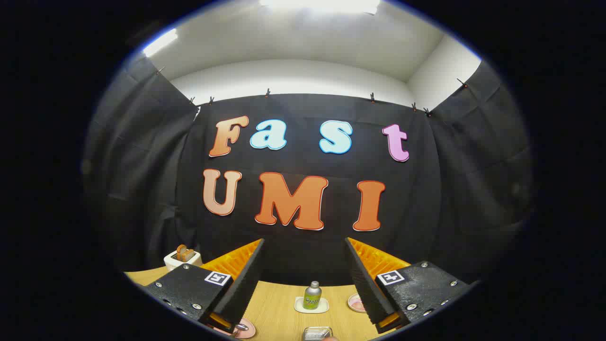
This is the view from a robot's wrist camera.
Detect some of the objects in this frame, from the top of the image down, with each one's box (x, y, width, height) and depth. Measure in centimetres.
1. black curtain: [177, 94, 263, 191]; 79.9 cm
2. orange letter: [209, 116, 40, 41]; 92.6 cm
3. blue letter: [250, 119, 36, 31]; 87.8 cm
4. blue letter: [320, 120, 33, 34]; 82.8 cm
5. purple letter: [382, 124, 27, 38]; 81.3 cm
6. orange letter: [203, 169, 39, 46]; 83.4 cm
7. orange letter: [255, 172, 73, 59]; 75.6 cm
8. orange letter: [353, 181, 32, 51]; 74.3 cm

